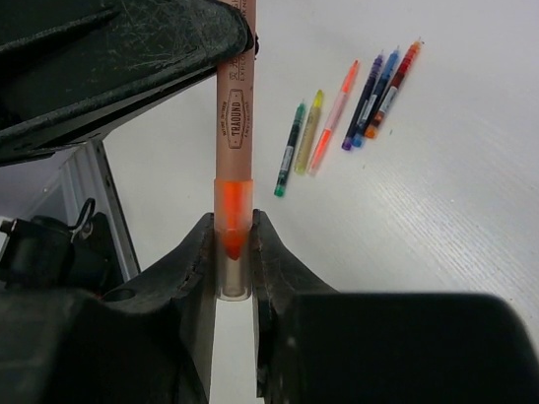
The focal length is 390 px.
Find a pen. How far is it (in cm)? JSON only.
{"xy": [338, 107], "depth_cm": 42.3}
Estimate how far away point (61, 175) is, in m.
0.713
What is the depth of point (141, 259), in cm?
50.5
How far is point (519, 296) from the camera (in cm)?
27.1
